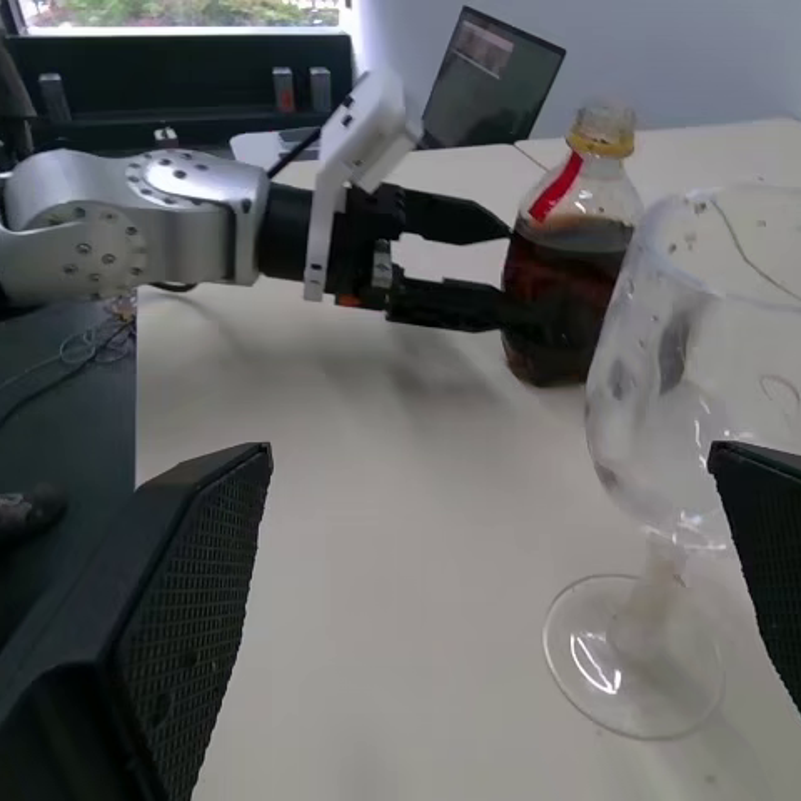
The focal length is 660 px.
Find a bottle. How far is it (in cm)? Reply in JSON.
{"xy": [578, 216], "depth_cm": 32.1}
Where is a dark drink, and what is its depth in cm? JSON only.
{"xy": [563, 262], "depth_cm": 32.9}
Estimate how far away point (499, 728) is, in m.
0.228
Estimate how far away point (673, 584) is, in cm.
25.1
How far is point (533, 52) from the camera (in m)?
0.818
